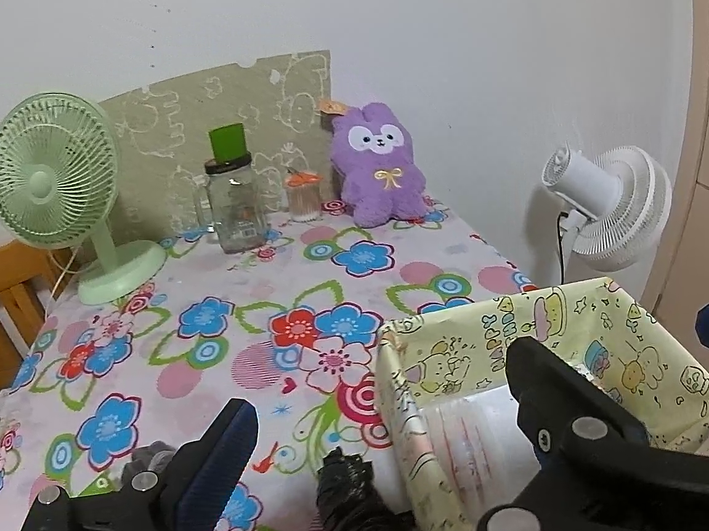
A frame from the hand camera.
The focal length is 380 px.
Knock the green lid into the purple plush rabbit: which way does the purple plush rabbit go on camera, left or right?
=> right
If a caption for this image read 'the purple plush rabbit is on the right, the green lid is on the left', would the caption contain an error?
=> no
